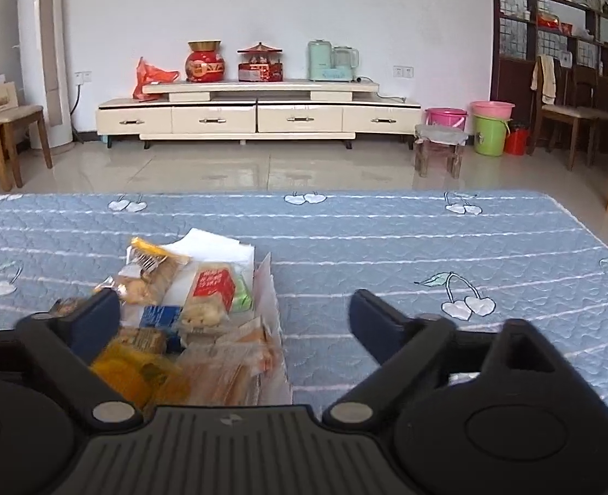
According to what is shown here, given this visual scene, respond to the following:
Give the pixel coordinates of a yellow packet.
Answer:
(135, 371)

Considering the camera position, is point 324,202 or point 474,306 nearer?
point 474,306

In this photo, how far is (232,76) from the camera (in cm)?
259.0

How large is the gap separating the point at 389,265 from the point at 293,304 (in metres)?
0.147

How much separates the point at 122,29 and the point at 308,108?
1440 mm

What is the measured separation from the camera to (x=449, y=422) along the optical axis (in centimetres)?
5.8

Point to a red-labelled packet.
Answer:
(211,292)

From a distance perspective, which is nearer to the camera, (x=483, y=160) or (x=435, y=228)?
(x=435, y=228)

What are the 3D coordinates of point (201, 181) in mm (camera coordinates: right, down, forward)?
(-561, -360, 2187)

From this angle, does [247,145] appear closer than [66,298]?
No

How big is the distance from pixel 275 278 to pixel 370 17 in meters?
2.616

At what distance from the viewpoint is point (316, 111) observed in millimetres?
2554

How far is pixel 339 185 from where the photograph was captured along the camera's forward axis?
218.3 centimetres

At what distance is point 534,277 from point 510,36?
2.982 meters

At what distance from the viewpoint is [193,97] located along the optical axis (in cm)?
250.0

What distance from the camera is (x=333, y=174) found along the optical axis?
7.588ft

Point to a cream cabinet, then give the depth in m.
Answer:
(258, 117), 2.532 m

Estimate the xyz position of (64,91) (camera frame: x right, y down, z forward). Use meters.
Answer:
(-1.682, -1.088, 2.388)

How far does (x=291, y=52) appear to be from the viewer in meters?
2.567

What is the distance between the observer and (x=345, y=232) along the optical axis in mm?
582

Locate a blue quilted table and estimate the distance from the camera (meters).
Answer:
(448, 244), 0.559 meters

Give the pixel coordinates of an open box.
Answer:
(267,286)
